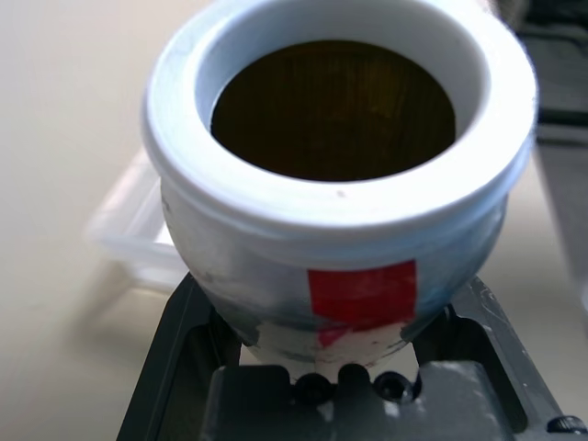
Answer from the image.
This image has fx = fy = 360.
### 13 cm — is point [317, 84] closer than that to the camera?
Yes.

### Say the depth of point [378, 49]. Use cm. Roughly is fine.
7

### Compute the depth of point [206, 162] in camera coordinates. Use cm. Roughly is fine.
5

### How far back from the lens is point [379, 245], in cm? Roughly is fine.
5

